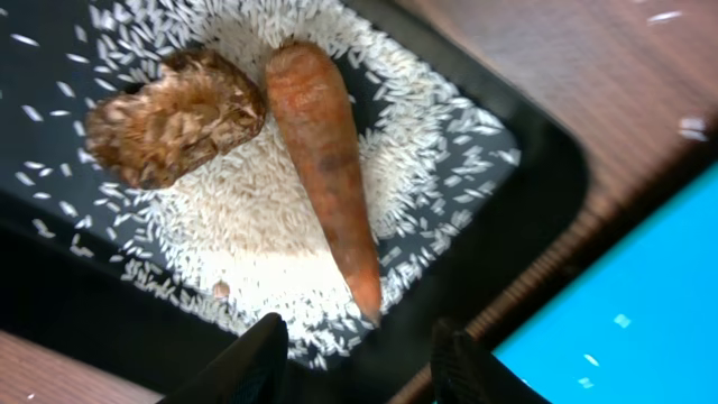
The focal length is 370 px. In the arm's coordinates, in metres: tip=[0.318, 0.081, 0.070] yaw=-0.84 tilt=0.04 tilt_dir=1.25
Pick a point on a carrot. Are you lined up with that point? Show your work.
Carrot: at (307, 94)
Going straight down, the gripper lands at: (360, 233)
Error right in the picture: about -0.018 m
Error up in the picture: about 0.054 m
Picture right, in the arm's axes = (cos(yaw), sin(yaw)) = (cos(-0.84), sin(-0.84)) = (0.667, -0.745)
Picture up, in the arm's axes = (-sin(yaw), cos(yaw)) = (0.745, 0.667)
Move = error right * picture right + error up * picture up = -0.018 * (0.667, -0.745) + 0.054 * (0.745, 0.667) = (0.028, 0.049) m
New position = tip + move = (0.318, 0.081) + (0.028, 0.049) = (0.346, 0.130) m
Length of the move = sqrt(0.028^2 + 0.049^2) = 0.056 m
Lined up (within 0.02 m)? 0.056 >= 0.02, so no
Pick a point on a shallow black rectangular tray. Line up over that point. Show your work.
Shallow black rectangular tray: at (75, 310)
Going straight down, the gripper lands at: (360, 233)
Error right in the picture: about -0.132 m
Error up in the picture: about -0.044 m
Picture right, in the arm's axes = (cos(yaw), sin(yaw)) = (cos(-0.84), sin(-0.84)) = (0.667, -0.745)
Picture up, in the arm's axes = (-sin(yaw), cos(yaw)) = (0.745, 0.667)
Move = error right * picture right + error up * picture up = -0.132 * (0.667, -0.745) + (-0.044) * (0.745, 0.667) = (-0.121, 0.069) m
New position = tip + move = (0.318, 0.081) + (-0.121, 0.069) = (0.197, 0.150) m
Length of the move = sqrt((-0.121)^2 + 0.069^2) = 0.139 m
Already lined up (within 0.02 m)? 0.139 >= 0.02, so no
